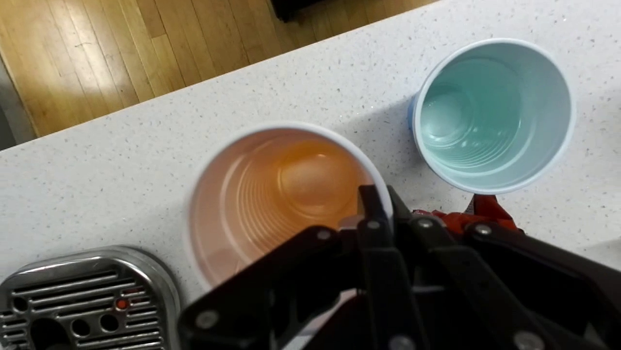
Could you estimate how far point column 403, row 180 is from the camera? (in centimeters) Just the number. 35.1
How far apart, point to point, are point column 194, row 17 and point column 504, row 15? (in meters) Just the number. 1.064
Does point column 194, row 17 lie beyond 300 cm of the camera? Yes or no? No
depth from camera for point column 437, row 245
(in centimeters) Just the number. 11.0
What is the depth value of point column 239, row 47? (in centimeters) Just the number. 115.7
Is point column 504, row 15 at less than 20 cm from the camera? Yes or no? No
